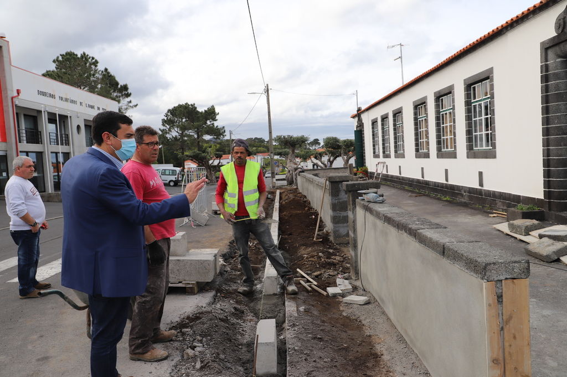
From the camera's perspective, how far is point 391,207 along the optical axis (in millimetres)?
4777

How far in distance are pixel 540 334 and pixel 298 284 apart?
10.3ft

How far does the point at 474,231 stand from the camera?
813cm

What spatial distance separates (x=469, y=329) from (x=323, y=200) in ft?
24.3

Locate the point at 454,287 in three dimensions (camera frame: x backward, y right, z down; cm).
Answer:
(-266, 103, 60)

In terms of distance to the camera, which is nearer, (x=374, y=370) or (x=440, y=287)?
(x=440, y=287)

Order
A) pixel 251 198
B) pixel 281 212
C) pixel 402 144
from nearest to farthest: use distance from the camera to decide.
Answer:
pixel 251 198
pixel 281 212
pixel 402 144

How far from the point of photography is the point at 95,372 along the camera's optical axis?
114 inches

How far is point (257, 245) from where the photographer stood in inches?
406

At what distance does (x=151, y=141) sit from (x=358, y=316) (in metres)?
2.80

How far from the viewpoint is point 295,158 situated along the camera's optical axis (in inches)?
1225

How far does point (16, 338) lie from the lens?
14.5 feet

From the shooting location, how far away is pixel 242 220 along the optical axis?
569 centimetres

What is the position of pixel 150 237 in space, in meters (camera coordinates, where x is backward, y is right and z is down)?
(-3.86, -1.16, 0.43)

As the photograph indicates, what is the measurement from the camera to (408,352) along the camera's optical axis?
3.63m

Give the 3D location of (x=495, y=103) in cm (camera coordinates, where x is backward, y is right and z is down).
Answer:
(-1050, 505, -203)

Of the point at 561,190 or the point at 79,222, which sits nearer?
the point at 79,222

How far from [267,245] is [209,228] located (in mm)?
6420

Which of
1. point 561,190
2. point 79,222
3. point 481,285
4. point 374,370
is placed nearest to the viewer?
point 481,285

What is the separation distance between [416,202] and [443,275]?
10.9m

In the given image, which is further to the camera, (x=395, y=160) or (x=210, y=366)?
(x=395, y=160)

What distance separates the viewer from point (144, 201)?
4.03 metres

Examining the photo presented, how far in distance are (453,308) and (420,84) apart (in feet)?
49.1
